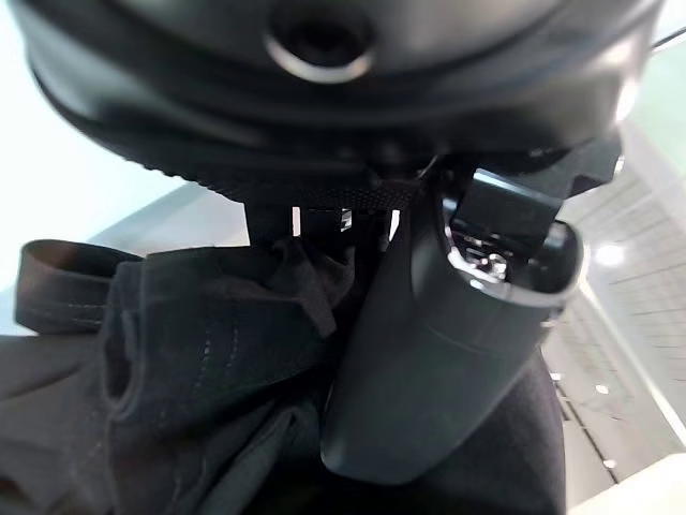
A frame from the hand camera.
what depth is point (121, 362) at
2.9 in
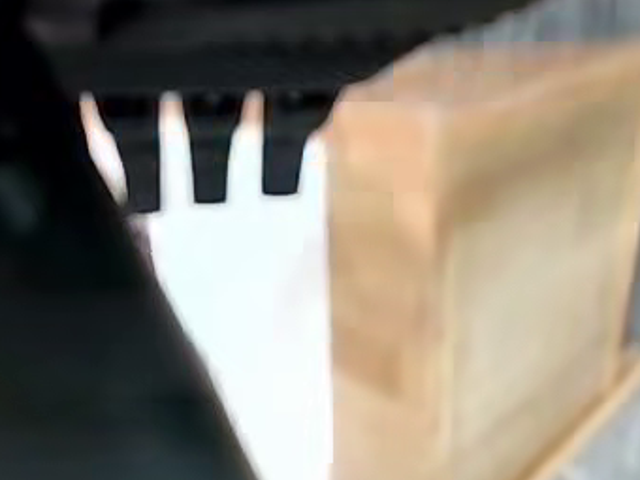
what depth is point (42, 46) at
2.2 in
